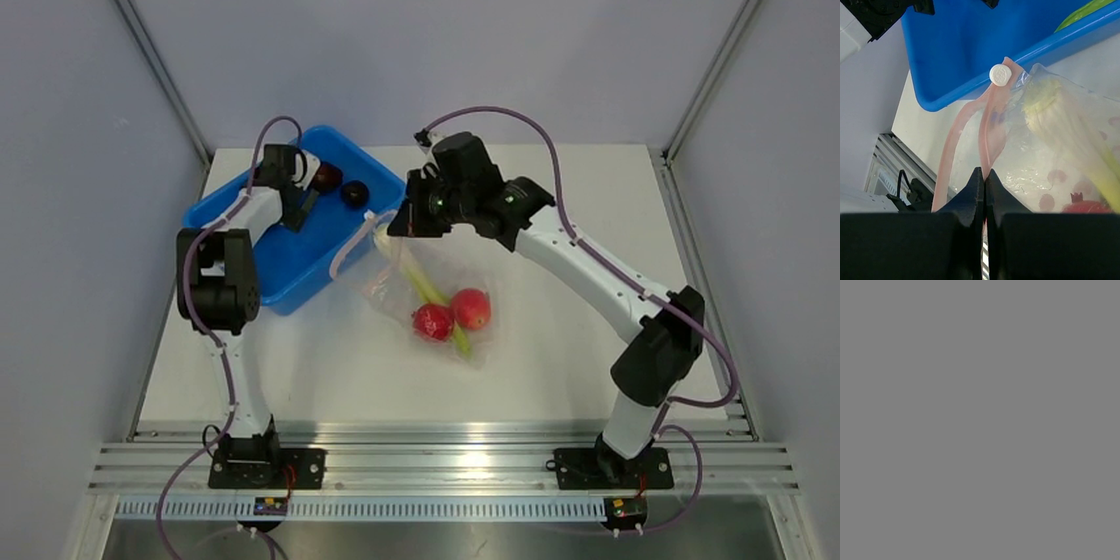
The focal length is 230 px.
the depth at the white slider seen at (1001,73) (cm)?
17.2 cm.
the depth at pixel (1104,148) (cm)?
34.1 cm.
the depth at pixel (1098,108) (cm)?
35.0 cm.
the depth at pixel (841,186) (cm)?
35.5 cm.
